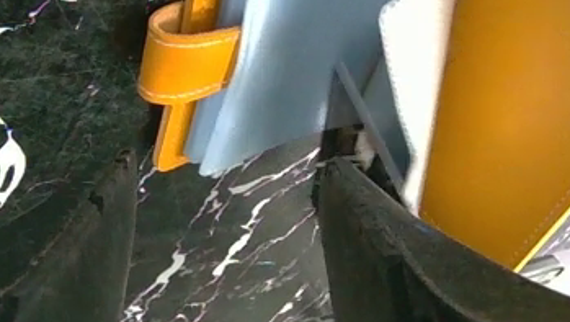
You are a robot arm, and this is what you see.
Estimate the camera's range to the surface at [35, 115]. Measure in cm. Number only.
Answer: 17.6
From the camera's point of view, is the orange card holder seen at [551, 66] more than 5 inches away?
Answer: Yes.
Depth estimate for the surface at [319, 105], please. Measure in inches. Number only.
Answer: 8.9
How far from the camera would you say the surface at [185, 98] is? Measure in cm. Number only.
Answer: 17.9
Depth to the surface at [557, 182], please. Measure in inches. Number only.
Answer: 7.5
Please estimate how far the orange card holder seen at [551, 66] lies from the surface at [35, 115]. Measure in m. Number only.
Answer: 0.132
